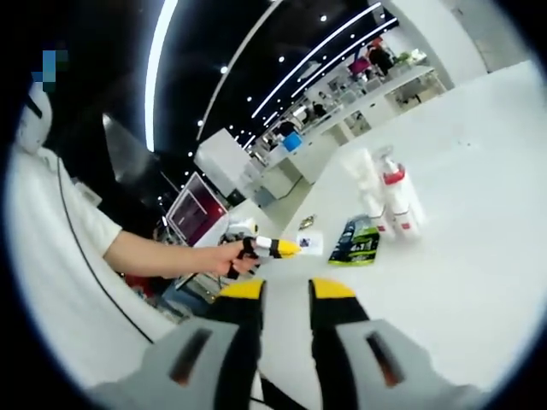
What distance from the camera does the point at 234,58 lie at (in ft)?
7.155

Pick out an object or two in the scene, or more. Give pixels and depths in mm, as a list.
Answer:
- green packet [353,243]: 376 mm

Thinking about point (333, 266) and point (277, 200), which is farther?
point (277, 200)

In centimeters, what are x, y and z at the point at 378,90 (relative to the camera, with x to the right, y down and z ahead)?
(143.1, -170.2, 213.1)

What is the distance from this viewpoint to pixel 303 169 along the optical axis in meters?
3.210

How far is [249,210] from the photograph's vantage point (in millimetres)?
2195

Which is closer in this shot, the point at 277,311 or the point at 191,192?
the point at 277,311

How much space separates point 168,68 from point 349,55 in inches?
201.85

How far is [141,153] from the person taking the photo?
45.5 centimetres

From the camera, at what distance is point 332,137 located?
2769 mm

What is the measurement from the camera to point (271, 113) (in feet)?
16.917

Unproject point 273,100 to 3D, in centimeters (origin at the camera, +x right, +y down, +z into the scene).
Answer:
(-40.8, -316.1, 502.6)

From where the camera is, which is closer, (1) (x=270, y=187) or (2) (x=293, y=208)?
(2) (x=293, y=208)

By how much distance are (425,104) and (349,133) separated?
2.708 m

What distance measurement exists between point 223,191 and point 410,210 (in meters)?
5.145

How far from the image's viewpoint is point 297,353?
23.5cm

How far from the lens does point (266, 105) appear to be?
5.045 m

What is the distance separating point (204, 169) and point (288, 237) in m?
4.824
